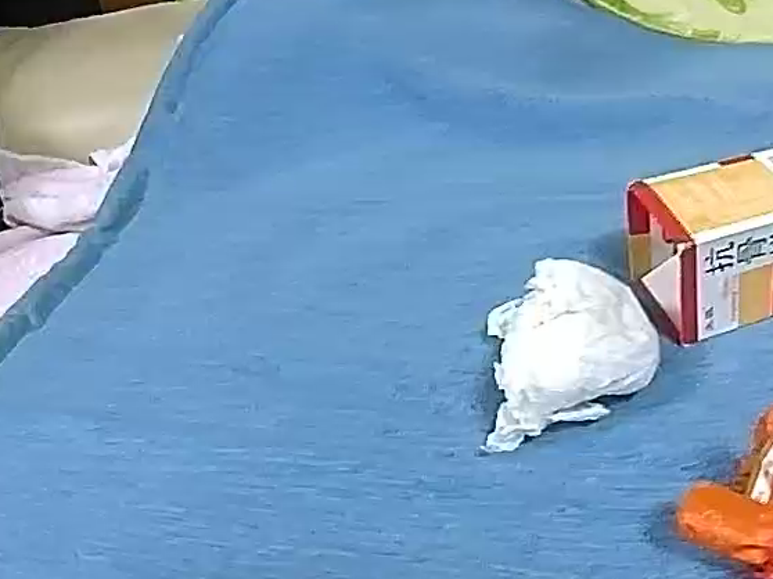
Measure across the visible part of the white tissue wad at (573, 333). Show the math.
Actual span ≈ 5.4 cm
Opposite edges: (571, 422), (575, 263)
Span in the image = √((575 − 571)² + (422 − 263)²) = 159 px
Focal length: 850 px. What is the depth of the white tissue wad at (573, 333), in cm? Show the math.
Distance from the camera = focal length × actual span / span in the image = 850 × 5.4 / 159 = 28.9 cm
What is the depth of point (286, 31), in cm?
54.3
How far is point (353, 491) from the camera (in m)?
0.28
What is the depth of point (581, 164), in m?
0.45
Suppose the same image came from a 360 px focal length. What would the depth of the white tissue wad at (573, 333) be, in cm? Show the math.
Distance from the camera = focal length × actual span / span in the image = 360 × 5.4 / 159 = 12.2 cm
